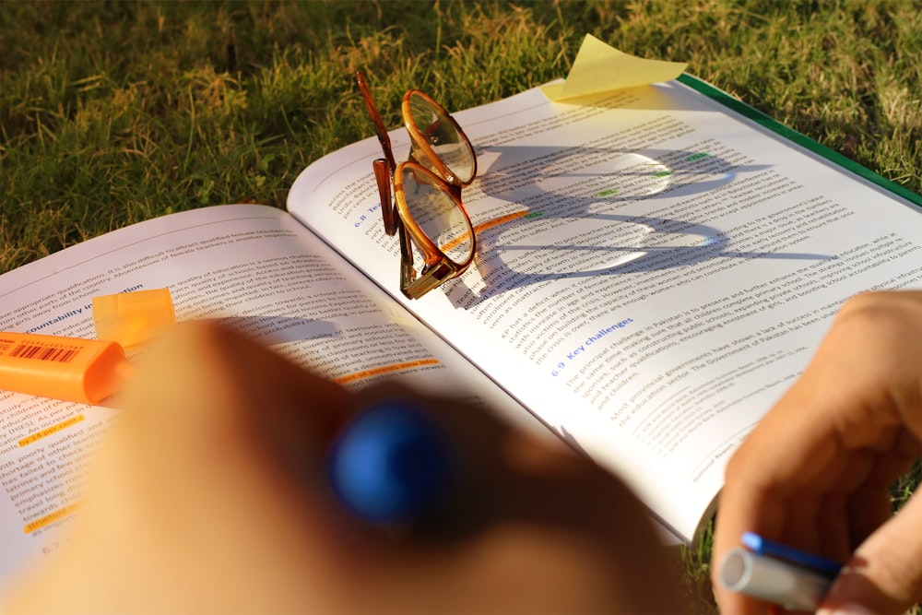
[request] distance from camera to the eyeglasses at pixel 425,191?
[A] 13.4 centimetres
[B] 29.4 centimetres
[C] 64.6 centimetres
[D] 141.9 centimetres
[reply] C
[request] distance from camera to the yellow sticky note at pixel 609,71?
[A] 41.4 centimetres
[B] 73.4 centimetres
[reply] B
[request] distance from camera to the eyeglass lens at pixel 438,216?
[A] 64.6 centimetres
[B] 615.1 centimetres
[C] 136.9 centimetres
[D] 290.1 centimetres
[reply] A
[request] What is the length of the yellow sticky note at pixel 609,71 at its widest or tallest, whichever is longer?
[A] 7.4 centimetres
[B] 1.6 centimetres
[C] 0.7 centimetres
[D] 3.4 centimetres
[reply] A
[request] How much distance lies between the yellow sticky note at pixel 609,71 and the eyeglass lens at pixel 438,216, point to point?
[A] 14.6 centimetres
[B] 10.0 centimetres
[reply] A
